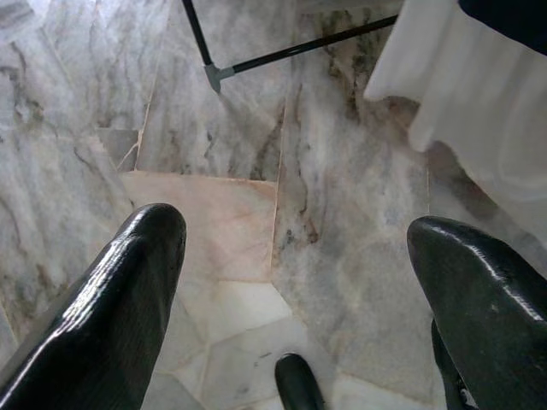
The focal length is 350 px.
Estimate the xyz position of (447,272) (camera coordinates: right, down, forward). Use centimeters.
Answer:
(4.1, 1.6, 8.1)

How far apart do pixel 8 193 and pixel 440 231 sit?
35.17 inches

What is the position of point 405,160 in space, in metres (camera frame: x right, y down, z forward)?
(0.275, -0.092, 0.725)

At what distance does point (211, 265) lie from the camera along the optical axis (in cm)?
68.3

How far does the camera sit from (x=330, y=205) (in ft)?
2.314

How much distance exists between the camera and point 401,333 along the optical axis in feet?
2.104

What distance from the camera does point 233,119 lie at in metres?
0.761

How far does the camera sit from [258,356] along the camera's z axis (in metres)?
0.641

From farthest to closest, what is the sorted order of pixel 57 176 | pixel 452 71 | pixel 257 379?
1. pixel 57 176
2. pixel 257 379
3. pixel 452 71

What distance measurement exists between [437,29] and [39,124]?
820 mm

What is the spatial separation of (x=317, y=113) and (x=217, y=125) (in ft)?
0.725

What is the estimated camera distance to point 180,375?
63.8cm

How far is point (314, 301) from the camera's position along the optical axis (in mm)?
660

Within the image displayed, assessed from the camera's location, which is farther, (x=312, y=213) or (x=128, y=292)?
(x=312, y=213)

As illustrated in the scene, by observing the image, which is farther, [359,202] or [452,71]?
[359,202]

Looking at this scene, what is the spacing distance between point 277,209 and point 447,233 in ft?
2.048

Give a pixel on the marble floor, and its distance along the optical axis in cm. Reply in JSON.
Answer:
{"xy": [214, 170], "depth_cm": 73.2}

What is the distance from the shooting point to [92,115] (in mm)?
777
